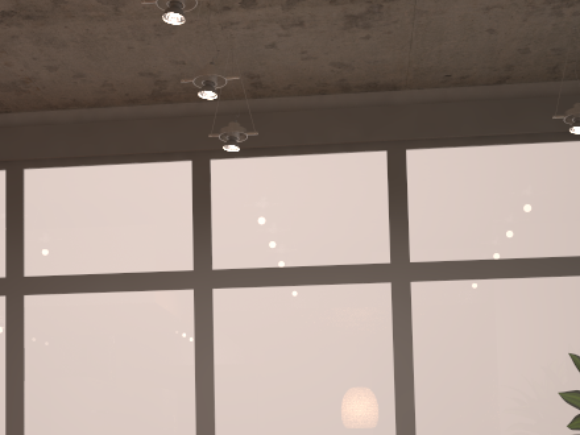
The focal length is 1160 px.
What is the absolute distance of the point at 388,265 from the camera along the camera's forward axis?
603 centimetres

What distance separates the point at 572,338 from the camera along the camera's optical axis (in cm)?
591

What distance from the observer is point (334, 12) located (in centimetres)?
509

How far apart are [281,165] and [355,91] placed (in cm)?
54

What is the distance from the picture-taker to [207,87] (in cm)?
455

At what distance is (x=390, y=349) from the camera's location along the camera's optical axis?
595cm

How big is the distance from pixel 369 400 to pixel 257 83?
1.70 metres

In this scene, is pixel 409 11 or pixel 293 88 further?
pixel 293 88

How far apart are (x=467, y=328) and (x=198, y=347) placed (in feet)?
4.50

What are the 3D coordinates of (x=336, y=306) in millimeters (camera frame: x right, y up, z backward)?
(238, -460, -6009)

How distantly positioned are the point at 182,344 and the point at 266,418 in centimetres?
58

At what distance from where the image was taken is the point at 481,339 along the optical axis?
5934 mm

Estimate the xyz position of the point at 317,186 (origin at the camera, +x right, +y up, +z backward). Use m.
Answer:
(0.14, 0.16, -6.14)

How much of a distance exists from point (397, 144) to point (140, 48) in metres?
1.50

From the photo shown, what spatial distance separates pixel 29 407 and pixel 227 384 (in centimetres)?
106

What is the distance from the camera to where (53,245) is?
6.17 m

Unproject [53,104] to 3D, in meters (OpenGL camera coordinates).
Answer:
(-1.26, 0.60, -6.22)

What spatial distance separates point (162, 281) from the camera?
6.09m

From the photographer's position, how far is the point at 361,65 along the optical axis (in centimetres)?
579

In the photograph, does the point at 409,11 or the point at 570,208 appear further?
the point at 570,208

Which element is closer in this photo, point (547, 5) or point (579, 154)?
point (547, 5)
